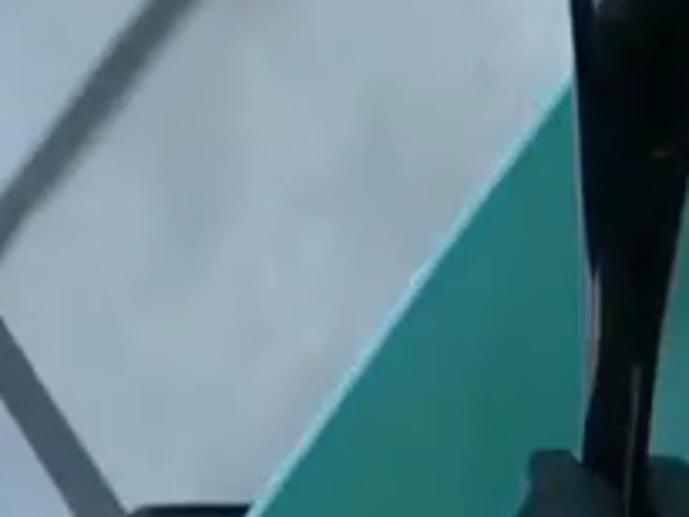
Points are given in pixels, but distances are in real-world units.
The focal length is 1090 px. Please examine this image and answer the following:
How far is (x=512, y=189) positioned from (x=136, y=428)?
1352 millimetres

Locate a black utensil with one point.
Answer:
(626, 95)

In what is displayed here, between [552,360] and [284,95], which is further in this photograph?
[284,95]

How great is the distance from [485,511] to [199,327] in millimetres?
1225

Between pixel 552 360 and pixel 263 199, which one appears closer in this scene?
pixel 552 360

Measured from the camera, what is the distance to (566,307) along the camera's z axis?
10.00 inches

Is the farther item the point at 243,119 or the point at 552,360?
the point at 243,119

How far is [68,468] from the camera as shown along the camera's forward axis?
5.152ft

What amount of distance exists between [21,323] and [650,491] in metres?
1.656

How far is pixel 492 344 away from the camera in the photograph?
0.796 feet

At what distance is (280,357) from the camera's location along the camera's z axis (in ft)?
4.592

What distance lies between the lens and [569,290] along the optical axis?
25.0 centimetres

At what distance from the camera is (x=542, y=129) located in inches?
8.45

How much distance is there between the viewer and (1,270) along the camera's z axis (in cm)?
171.5

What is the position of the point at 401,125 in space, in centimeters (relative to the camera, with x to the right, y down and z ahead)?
(7.6, -16.3, 135.8)

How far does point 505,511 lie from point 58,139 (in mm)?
1500

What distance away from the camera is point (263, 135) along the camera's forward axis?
58.35 inches

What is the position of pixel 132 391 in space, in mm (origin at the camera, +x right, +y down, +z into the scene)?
(-276, 181, 1528)
